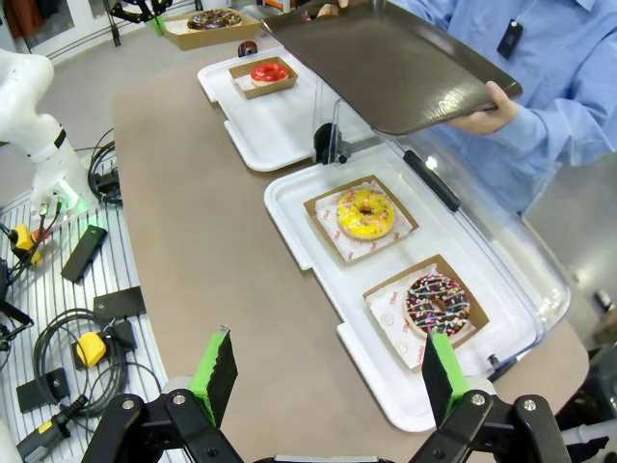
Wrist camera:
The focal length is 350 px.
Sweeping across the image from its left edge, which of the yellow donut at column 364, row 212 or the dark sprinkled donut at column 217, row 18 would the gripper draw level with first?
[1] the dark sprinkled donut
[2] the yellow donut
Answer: 1
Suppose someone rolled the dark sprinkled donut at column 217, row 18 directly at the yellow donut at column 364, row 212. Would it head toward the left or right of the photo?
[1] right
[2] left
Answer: 1
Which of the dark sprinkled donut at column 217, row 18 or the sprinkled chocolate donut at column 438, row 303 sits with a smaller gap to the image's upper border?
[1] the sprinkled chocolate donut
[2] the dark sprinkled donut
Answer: 2
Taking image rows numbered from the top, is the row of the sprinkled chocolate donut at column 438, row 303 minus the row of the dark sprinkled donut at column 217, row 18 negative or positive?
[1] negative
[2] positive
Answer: 2
